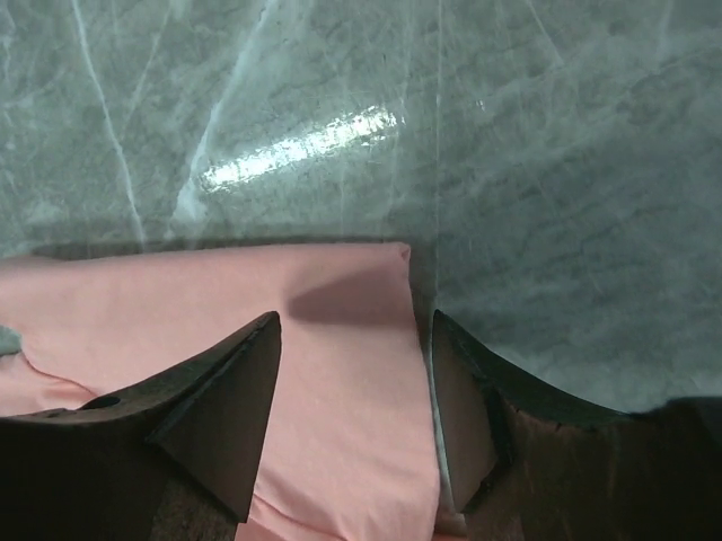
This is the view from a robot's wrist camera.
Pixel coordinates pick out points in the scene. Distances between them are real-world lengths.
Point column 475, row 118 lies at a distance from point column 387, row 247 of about 4.8 cm.
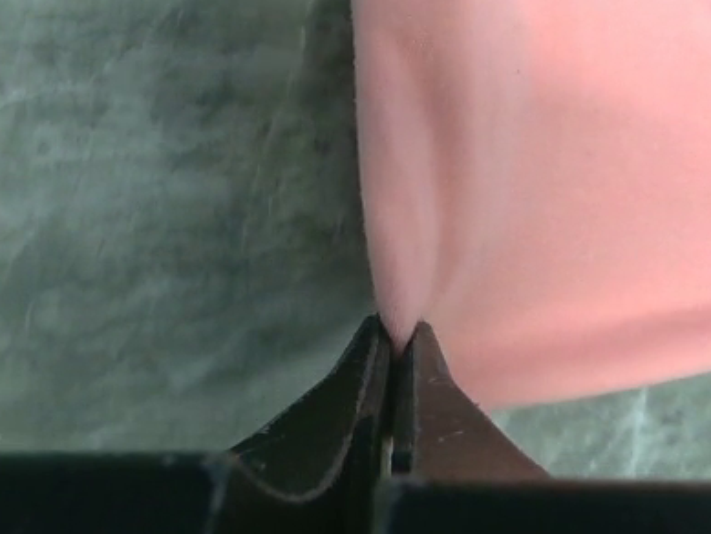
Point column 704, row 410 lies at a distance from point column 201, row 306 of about 21.8 cm.
